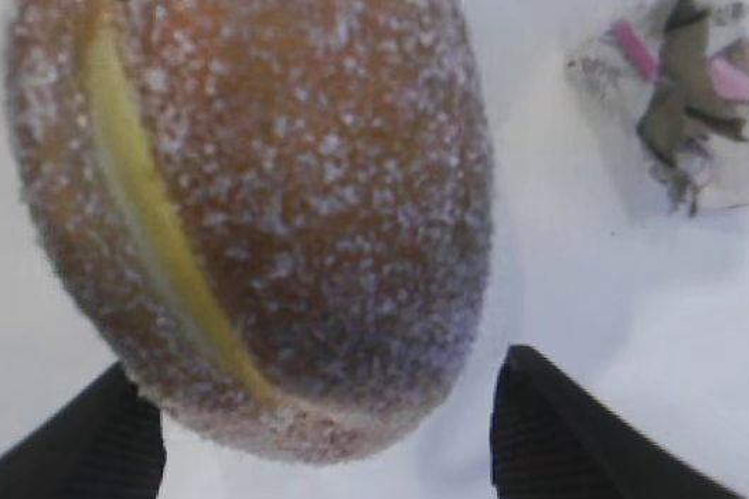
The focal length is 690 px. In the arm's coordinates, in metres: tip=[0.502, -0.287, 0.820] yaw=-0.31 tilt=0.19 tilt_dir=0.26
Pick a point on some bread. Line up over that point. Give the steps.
Bread: at (248, 120)
Going straight down, the gripper lands at: (323, 367)
Error right in the picture ~ -0.014 m
Error up in the picture ~ 0.049 m
Picture right, in the arm's axes = (cos(yaw), sin(yaw)) = (cos(-0.31), sin(-0.31)) = (0.952, -0.305)
Picture up, in the arm's axes = (-sin(yaw), cos(yaw)) = (0.305, 0.952)
Move = error right * picture right + error up * picture up = -0.014 * (0.952, -0.305) + 0.049 * (0.305, 0.952) = (0.002, 0.051) m
New position = tip + move = (0.502, -0.287) + (0.002, 0.051) = (0.504, -0.236) m
Distance to move = sqrt(0.002**2 + 0.051**2) = 0.051 m
Already lined up (within 0.02 m)? 0.051 >= 0.02, so no
